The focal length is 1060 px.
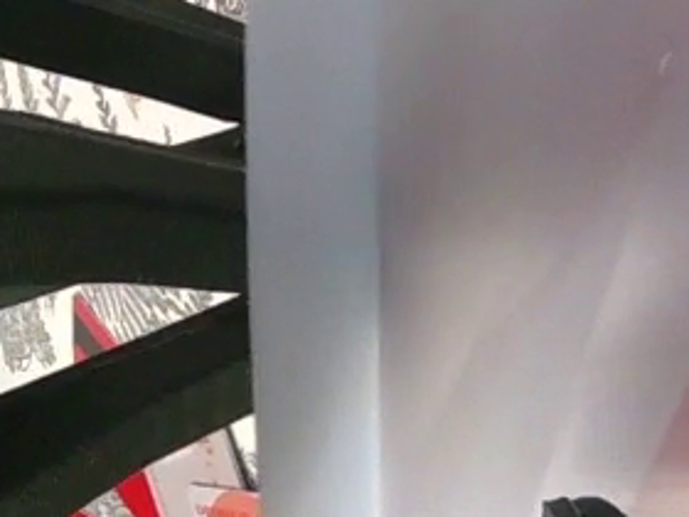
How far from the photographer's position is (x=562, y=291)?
0.099 meters

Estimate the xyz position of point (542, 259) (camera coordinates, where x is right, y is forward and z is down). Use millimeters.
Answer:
(18, 97, 0)

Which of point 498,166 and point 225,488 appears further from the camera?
point 225,488

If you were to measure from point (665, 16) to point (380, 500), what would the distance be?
0.180ft

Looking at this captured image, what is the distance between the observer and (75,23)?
116mm

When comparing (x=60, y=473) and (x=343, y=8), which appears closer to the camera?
(x=343, y=8)

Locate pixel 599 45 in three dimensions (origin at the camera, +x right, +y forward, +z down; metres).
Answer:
(0.021, 0.088, -0.018)

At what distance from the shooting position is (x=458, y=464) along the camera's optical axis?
0.353 ft

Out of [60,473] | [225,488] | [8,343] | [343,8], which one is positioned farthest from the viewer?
[8,343]

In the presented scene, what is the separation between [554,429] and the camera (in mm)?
105

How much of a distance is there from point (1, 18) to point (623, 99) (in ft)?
0.223

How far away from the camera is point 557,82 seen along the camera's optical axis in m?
0.089

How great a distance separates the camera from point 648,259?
0.096 meters

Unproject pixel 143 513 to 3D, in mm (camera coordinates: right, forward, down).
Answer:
(-55, 291, 69)

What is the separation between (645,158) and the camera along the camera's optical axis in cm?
9.2

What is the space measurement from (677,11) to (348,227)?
1.32 inches

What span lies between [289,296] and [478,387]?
0.022 m

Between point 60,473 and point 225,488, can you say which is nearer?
point 60,473

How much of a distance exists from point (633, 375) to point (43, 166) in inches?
2.27

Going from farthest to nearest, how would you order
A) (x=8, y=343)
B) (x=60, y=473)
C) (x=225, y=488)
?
(x=8, y=343), (x=225, y=488), (x=60, y=473)

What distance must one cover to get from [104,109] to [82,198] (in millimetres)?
166

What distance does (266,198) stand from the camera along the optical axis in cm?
9.1

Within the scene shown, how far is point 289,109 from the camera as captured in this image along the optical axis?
88 millimetres
